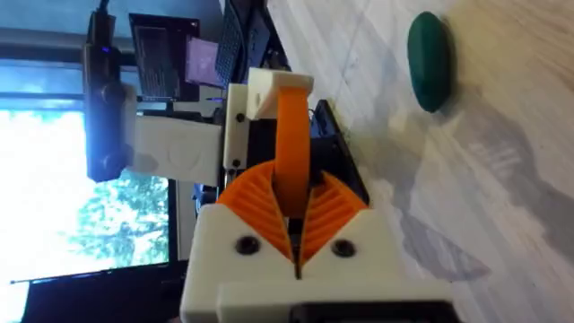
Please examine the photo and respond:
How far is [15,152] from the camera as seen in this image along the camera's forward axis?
288.3 cm

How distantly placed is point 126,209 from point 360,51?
3.10 meters

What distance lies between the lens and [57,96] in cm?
307.4

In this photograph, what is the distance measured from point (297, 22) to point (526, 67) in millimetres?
486

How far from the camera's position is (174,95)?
2007 mm

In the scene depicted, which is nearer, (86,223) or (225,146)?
(225,146)

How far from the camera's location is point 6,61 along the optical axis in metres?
2.75

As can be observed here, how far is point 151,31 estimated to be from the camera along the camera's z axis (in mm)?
1820

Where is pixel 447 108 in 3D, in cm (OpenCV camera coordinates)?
(14.3, -4.4, 29.9)

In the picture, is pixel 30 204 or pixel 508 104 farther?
pixel 30 204

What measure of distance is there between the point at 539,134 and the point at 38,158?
3.63 m

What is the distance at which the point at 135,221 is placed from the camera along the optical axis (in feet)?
9.85

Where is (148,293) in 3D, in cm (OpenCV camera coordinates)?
(-74.6, 72.0, 171.5)

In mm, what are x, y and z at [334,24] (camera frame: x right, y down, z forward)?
(67, -201, 500)

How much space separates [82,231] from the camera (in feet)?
9.31

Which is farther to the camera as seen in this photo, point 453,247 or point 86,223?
point 86,223

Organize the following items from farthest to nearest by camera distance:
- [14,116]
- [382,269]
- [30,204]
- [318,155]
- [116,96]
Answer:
1. [14,116]
2. [30,204]
3. [318,155]
4. [116,96]
5. [382,269]

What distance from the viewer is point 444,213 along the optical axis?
12.10 inches

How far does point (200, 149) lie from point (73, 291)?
69.72 inches

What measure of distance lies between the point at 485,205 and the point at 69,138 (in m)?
3.63

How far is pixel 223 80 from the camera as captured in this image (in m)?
1.27

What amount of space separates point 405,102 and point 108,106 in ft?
0.96

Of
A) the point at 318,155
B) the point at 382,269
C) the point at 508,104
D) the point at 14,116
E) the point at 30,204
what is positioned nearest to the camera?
the point at 382,269
